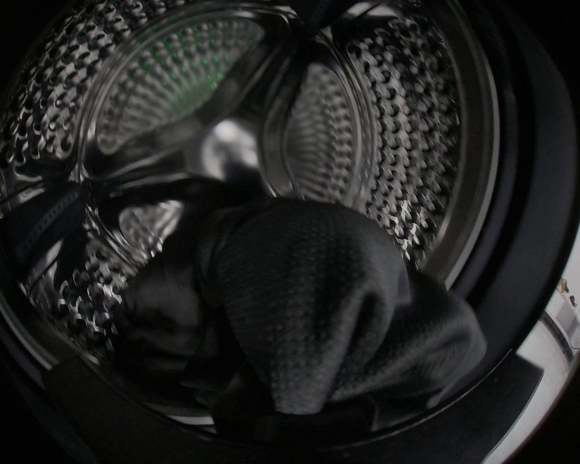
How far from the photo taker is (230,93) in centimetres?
14.0

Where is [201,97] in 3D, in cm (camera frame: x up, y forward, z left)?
(15.6, 13.3, 10.2)

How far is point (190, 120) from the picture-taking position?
14.1cm

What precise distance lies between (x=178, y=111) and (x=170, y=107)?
0.01 metres

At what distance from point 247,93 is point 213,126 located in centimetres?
5.7

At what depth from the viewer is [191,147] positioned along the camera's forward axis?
15.7 cm

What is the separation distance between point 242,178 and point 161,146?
113 millimetres

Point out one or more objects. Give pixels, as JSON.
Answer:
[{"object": "drum", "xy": [410, 120]}]

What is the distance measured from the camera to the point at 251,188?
7.74 inches

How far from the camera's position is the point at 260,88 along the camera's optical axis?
0.15 m

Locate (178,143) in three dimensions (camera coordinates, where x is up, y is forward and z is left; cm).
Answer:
(10.6, 14.9, 13.3)

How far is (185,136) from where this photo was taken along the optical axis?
0.15 meters

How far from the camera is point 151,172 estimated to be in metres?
0.15

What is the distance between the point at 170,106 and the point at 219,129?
70mm

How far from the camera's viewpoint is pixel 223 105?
0.14 m
